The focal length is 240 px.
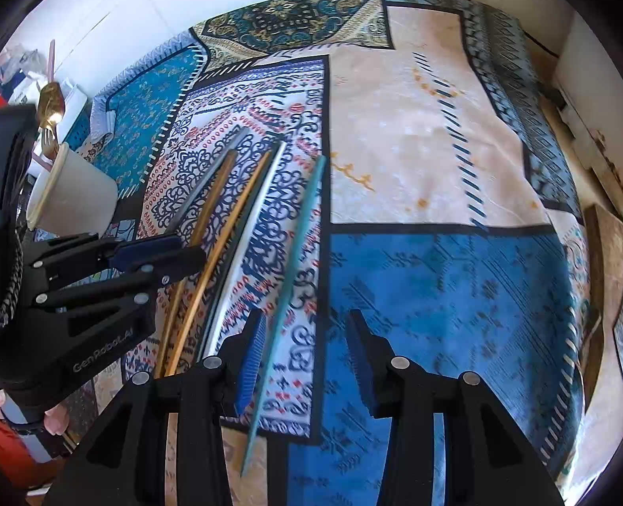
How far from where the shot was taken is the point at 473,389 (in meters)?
0.058

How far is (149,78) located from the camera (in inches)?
10.02

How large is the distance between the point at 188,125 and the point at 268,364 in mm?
233

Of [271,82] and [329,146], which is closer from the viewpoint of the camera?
[329,146]

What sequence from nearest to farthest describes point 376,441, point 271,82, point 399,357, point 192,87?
point 399,357, point 376,441, point 271,82, point 192,87

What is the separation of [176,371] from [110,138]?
350 millimetres

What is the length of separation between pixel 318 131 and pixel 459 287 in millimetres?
145

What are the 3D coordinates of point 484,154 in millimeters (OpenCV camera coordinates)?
(133, -75, 141)

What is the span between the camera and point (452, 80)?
166 mm

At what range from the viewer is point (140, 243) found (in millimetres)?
123

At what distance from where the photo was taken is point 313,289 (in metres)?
0.142

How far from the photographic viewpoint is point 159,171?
19.0cm

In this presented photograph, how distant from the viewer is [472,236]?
13.1 centimetres

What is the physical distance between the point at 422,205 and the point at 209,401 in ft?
0.495

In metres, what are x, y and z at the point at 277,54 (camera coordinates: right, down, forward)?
(-0.035, -0.224, 0.205)

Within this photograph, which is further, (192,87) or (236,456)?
(192,87)

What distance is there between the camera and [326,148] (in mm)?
163

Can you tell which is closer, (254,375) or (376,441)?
(254,375)

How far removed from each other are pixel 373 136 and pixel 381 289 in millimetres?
108

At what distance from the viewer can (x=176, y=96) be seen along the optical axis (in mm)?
229

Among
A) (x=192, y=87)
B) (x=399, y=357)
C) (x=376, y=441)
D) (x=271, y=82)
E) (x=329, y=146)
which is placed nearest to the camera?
(x=399, y=357)

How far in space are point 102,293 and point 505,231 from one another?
23.2cm

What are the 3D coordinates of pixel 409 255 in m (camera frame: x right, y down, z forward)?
(0.058, 0.001, 0.137)
